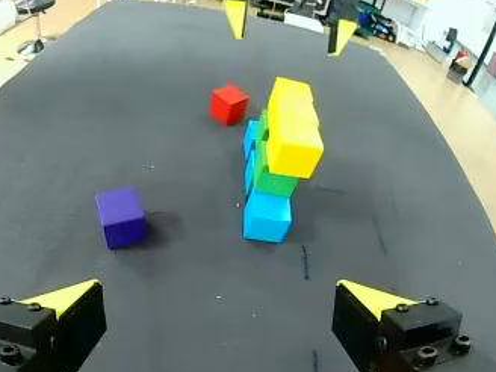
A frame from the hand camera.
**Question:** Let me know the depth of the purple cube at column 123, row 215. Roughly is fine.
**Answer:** 21 cm.

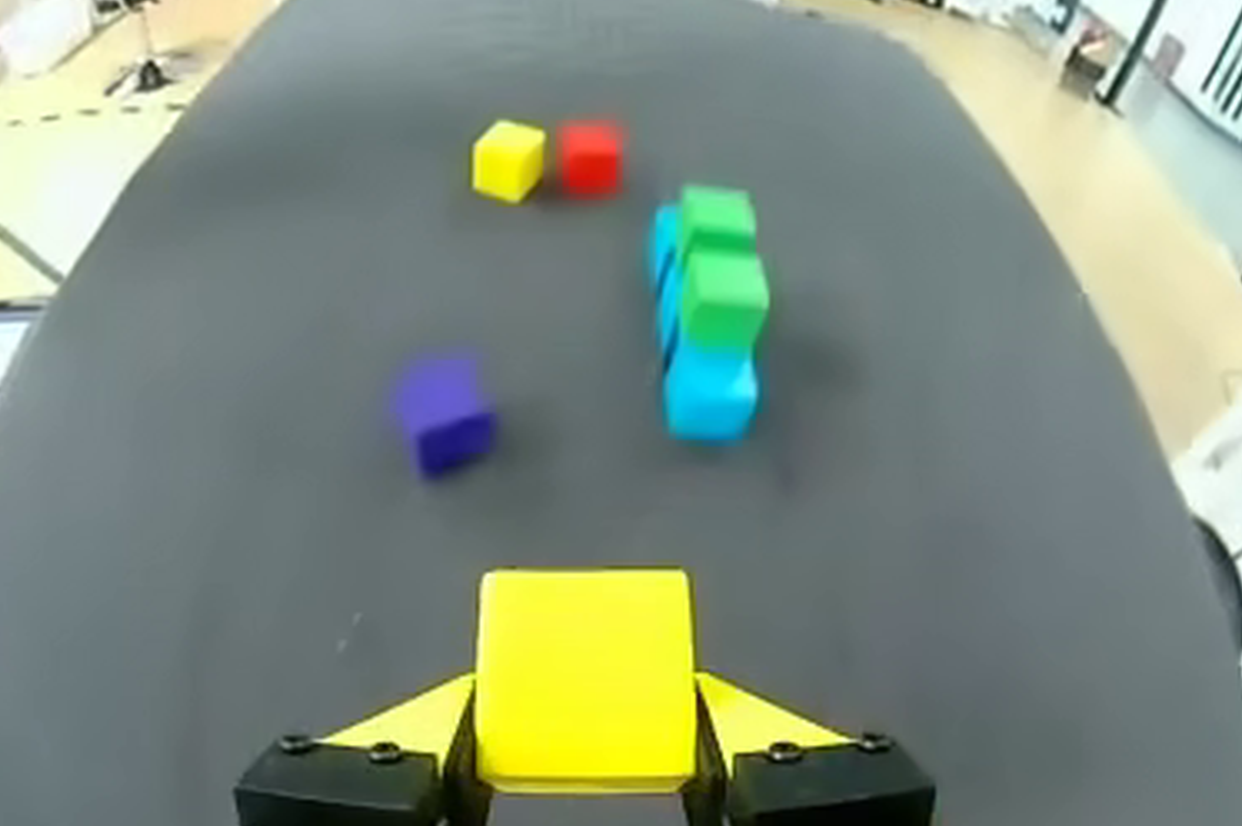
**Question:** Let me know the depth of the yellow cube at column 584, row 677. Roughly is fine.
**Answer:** 9 cm.

